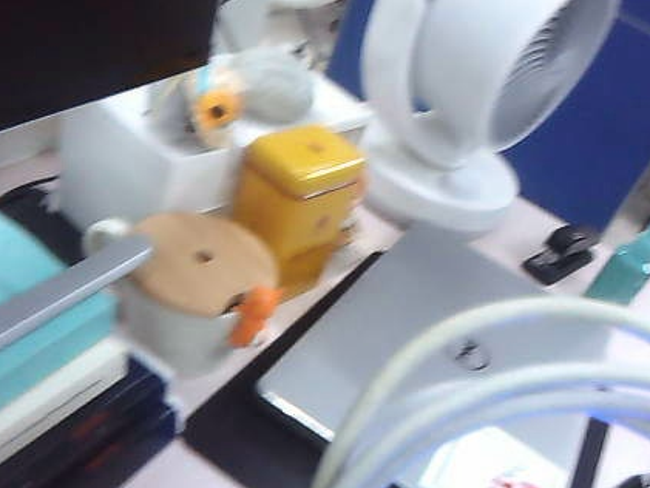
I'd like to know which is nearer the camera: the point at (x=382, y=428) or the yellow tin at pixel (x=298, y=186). point at (x=382, y=428)
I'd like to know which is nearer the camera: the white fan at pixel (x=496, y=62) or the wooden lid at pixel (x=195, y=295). wooden lid
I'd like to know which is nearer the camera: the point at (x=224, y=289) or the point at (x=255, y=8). point at (x=224, y=289)
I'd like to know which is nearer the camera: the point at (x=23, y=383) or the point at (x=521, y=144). point at (x=23, y=383)
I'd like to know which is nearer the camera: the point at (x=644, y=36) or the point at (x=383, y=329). point at (x=383, y=329)
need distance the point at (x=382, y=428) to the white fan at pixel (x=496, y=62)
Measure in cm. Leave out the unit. 56.6
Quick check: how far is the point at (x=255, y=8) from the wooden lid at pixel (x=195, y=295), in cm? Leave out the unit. 35.1
